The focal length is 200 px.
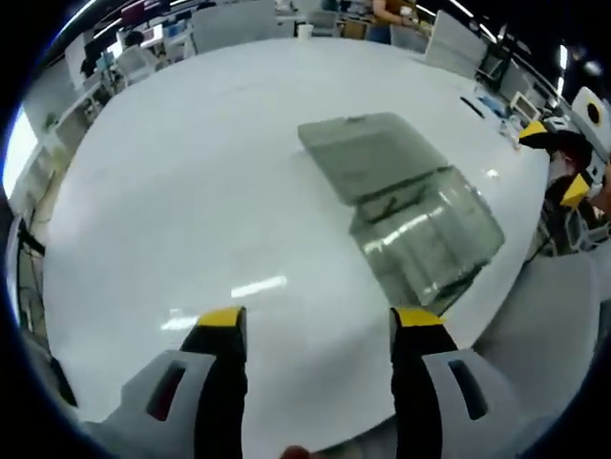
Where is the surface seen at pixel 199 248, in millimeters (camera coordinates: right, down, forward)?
(-117, 27, 181)

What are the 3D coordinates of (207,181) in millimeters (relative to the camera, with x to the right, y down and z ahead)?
(-131, -50, 221)

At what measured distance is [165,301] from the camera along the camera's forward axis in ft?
0.49

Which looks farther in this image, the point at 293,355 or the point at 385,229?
the point at 385,229

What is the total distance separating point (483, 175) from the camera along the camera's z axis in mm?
281

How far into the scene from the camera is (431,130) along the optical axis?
0.32m

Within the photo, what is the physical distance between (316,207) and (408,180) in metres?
0.10

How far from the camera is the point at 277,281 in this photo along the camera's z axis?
174 mm

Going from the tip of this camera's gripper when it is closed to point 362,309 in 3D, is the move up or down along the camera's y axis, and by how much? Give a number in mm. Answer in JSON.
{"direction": "down", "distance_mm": 28}

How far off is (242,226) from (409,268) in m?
0.18

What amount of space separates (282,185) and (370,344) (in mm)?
187

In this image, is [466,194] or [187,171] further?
[187,171]

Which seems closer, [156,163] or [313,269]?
[313,269]

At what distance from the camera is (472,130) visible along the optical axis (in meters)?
0.37

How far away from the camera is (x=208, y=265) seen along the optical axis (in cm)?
17.4

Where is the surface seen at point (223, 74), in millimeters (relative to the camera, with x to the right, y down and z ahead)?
(-247, -401, 401)

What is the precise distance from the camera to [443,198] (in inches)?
9.30

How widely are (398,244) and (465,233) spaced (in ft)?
0.37

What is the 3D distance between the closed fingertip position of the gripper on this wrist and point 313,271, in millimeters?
57

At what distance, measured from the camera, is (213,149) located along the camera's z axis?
9.79 inches

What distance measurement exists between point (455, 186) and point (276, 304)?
0.817 feet

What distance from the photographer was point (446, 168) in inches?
8.16

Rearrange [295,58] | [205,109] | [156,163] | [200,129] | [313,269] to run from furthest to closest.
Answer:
[295,58] > [205,109] > [200,129] > [156,163] > [313,269]

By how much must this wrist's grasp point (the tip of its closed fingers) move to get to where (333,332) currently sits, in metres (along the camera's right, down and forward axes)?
(0.019, 0.044, 0.031)

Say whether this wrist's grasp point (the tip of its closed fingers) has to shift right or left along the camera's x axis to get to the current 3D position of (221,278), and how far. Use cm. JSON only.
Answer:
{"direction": "left", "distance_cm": 8.5}

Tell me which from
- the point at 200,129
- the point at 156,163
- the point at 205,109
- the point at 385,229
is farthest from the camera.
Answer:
the point at 205,109

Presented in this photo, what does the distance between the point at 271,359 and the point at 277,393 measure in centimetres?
3.4
